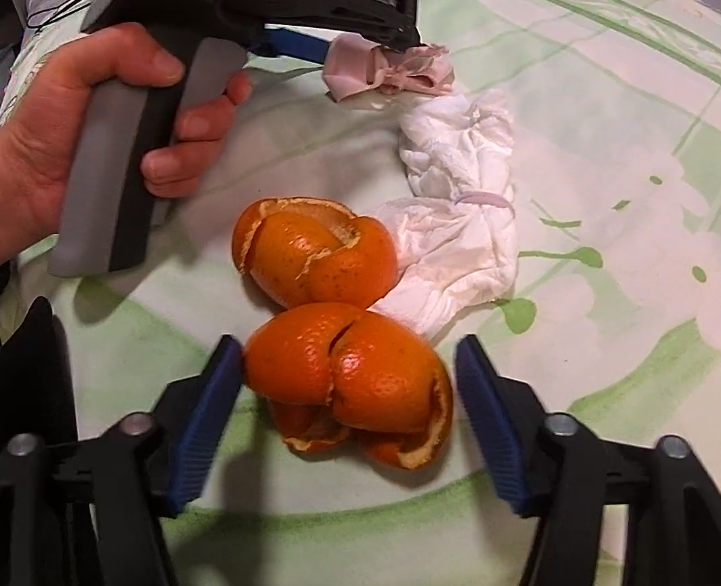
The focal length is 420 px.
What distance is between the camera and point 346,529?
11.5cm

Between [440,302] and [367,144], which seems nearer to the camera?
[440,302]

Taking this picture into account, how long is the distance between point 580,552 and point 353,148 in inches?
7.79

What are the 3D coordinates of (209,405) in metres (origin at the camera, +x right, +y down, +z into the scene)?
(-0.034, 0.027, 0.090)

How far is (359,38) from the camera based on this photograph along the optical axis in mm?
208

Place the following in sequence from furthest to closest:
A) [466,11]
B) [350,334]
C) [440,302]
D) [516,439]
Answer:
1. [466,11]
2. [440,302]
3. [350,334]
4. [516,439]

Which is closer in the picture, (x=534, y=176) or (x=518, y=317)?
(x=518, y=317)

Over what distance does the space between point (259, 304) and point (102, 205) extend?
0.239 ft

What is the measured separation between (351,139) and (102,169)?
128 millimetres

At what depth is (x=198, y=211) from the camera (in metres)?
0.183

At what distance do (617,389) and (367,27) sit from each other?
0.584 ft

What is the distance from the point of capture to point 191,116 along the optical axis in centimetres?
14.6

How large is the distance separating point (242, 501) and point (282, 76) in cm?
24.5

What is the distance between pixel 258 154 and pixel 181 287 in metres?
0.084

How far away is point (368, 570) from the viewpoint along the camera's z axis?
0.352ft

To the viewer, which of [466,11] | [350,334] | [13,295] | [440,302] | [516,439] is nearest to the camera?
[516,439]

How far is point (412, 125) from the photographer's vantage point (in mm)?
185

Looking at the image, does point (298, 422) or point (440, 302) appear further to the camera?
point (440, 302)

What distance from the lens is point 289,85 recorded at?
239mm

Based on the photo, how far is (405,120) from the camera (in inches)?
7.42

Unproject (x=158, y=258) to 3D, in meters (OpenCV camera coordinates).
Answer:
(-0.090, -0.013, 0.169)

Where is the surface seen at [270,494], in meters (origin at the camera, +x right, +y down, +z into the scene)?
(-0.028, 0.066, 0.122)

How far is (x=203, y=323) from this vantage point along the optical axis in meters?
0.154
